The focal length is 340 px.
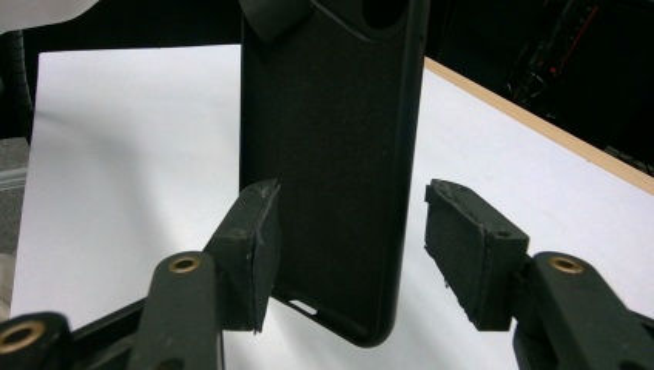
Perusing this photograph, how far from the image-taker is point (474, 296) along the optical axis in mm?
77

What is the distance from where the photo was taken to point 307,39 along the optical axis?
0.393ft

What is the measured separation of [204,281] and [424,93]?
44.3cm

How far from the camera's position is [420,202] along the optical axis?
27.6 centimetres

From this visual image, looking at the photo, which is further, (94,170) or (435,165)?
(435,165)

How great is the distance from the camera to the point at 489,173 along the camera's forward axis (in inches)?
12.70

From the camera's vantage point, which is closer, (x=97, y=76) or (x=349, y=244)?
(x=349, y=244)

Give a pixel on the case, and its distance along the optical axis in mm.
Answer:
(332, 139), 119 mm

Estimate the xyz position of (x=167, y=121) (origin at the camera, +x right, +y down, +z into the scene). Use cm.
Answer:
(-15.3, -6.1, 32.2)

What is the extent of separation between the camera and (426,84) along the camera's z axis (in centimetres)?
47.8

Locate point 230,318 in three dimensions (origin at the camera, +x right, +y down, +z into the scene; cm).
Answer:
(-2.1, 3.0, 7.4)

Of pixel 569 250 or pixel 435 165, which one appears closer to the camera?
pixel 569 250

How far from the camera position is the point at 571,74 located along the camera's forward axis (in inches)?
65.01

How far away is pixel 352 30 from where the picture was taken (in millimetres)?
108

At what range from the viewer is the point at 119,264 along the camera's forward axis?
198 mm

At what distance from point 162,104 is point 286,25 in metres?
0.271

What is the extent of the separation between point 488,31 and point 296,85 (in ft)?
5.264

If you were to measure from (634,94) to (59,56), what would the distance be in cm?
175.7
